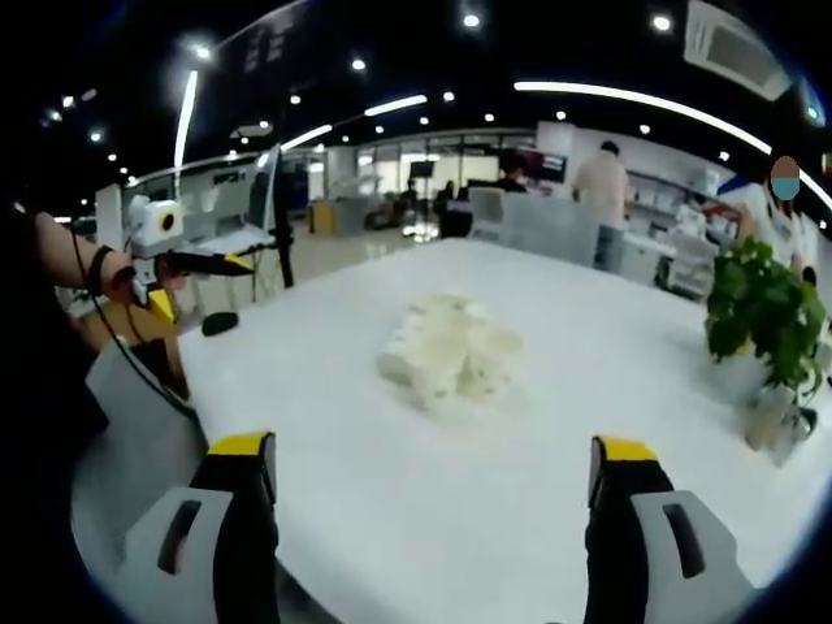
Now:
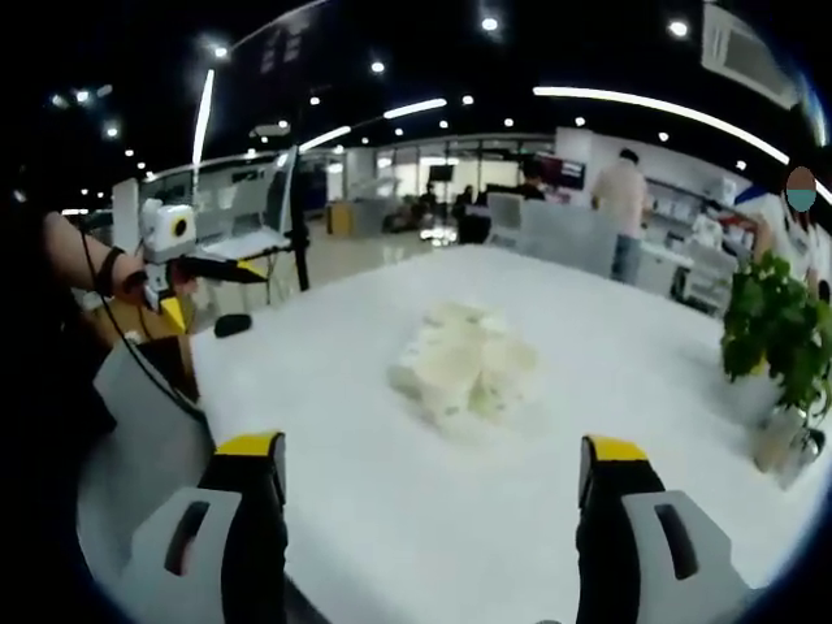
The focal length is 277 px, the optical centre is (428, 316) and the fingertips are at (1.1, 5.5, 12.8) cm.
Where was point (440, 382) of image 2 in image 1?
[428, 367]
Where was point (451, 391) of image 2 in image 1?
[440, 375]
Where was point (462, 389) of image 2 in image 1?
[450, 372]
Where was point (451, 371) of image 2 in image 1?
[439, 355]
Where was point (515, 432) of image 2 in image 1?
[503, 413]
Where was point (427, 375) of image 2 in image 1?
[415, 361]
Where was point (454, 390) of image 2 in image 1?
[442, 374]
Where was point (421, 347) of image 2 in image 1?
[408, 334]
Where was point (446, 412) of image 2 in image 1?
[435, 395]
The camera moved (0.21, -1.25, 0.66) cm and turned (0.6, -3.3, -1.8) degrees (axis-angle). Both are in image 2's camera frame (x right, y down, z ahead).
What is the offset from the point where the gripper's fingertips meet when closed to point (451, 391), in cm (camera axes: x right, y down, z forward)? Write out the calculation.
In image 1: (440, 375)
Lens distortion: too large to triangulate
Depth: about 28.7 cm
Right of the camera: about 2.4 cm
Down from the camera: about 8.1 cm
From the fingertips = (right, down, depth) - fingertips = (2.4, 8.1, 28.7) - (1.1, 5.5, 12.8) = (1.3, 2.6, 15.9) cm
Between the fingers? no
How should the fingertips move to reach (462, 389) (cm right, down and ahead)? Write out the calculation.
In image 1: (450, 372)
Lens distortion: small
Without the rotation = (450, 372) rotated by (-0.6, 3.3, 1.8) degrees = (464, 376)
Shift in y = 376 - 389 = -13 px
Pixels from centre = 376 - 316 = 60 px
Depth = (focal length * move down - pixels from centre * move ahead) / shift = (277 * (-1.25) - 60 * 0.66) / (-13) = (-346.25 - 39.6) / (-13) = -385.85 / (-13) = 29.7 cm
Right of the camera: about 3.7 cm
Down from the camera: about 8.1 cm
From the fingertips = (right, down, depth) - fingertips = (3.7, 8.1, 29.7) - (1.1, 5.5, 12.8) = (2.6, 2.6, 16.9) cm
Between the fingers? no
